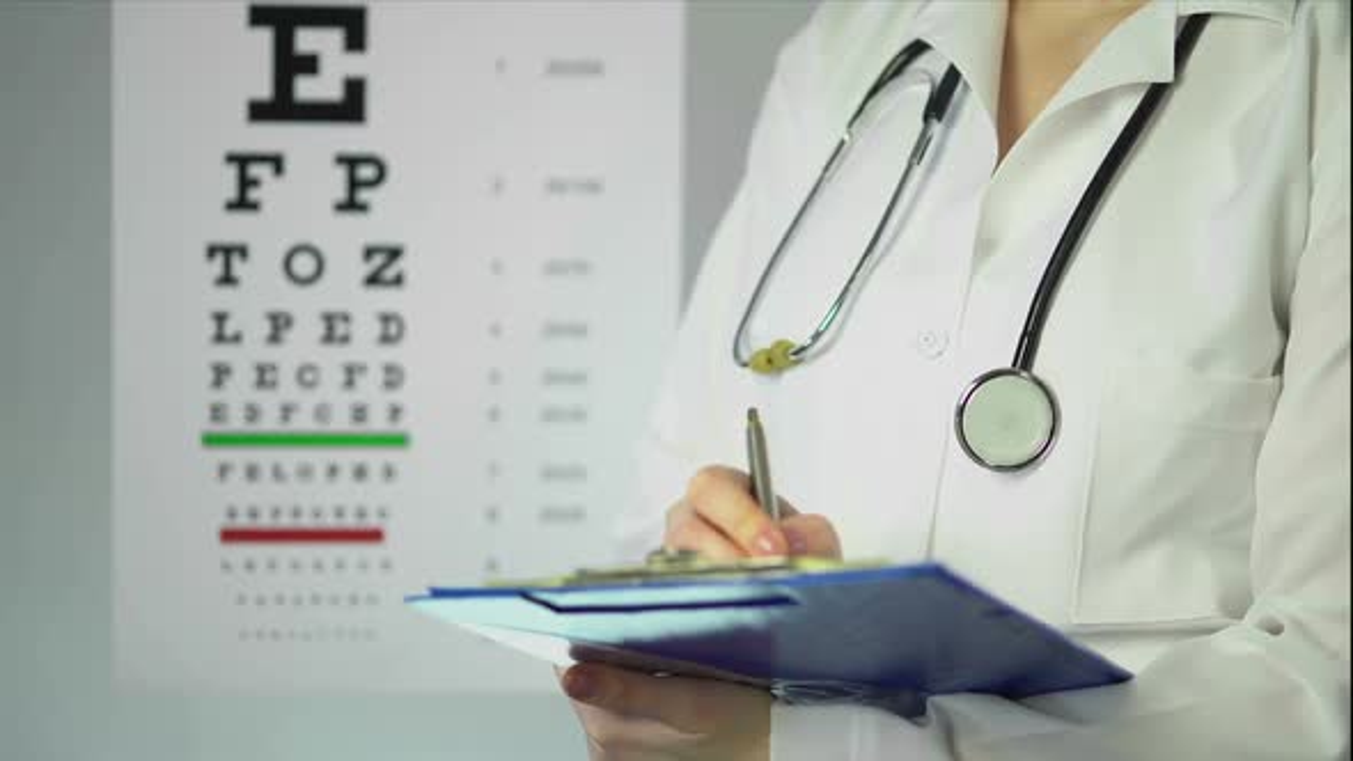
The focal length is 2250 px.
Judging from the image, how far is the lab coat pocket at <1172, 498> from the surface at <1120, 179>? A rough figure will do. ~16 cm
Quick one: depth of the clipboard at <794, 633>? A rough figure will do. ~88 cm
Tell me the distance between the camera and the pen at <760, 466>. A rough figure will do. ~99 cm
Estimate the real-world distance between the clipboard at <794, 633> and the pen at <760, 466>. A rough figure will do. ~12 cm
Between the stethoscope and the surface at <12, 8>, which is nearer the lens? The stethoscope
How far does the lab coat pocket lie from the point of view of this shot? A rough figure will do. ~105 cm
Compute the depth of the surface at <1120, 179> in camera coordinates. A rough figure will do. ~109 cm
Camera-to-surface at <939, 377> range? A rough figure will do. ~111 cm
